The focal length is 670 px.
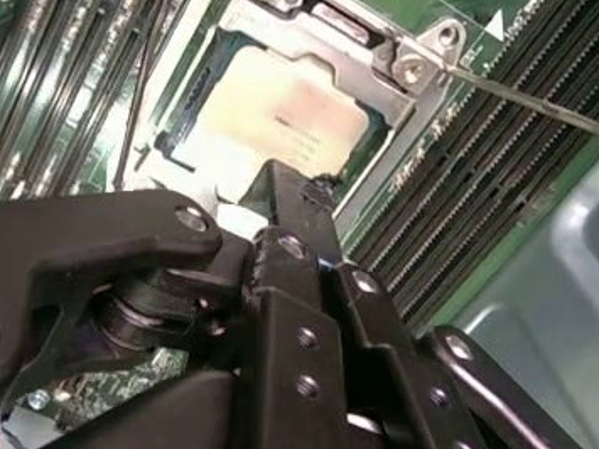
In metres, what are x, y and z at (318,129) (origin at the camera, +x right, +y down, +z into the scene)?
(0.005, -0.027, 0.190)

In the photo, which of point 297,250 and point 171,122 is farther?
point 171,122

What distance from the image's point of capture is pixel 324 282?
131mm

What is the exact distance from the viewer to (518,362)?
0.20 meters

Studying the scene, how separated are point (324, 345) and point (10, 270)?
43 millimetres

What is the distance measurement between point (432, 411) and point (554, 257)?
0.444ft

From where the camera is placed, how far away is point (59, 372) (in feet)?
0.32

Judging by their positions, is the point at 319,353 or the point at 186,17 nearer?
the point at 319,353

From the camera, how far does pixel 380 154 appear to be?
0.20 meters

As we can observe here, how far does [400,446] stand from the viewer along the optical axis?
8.8 centimetres

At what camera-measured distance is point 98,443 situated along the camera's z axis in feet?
0.22

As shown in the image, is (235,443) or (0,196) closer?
(235,443)

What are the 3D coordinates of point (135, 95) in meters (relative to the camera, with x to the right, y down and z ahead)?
(-0.047, -0.037, 0.187)

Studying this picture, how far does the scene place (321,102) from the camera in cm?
18.7

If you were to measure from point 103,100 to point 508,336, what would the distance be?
5.58 inches

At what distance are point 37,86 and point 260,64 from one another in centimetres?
6.3

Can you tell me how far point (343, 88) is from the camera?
0.19m
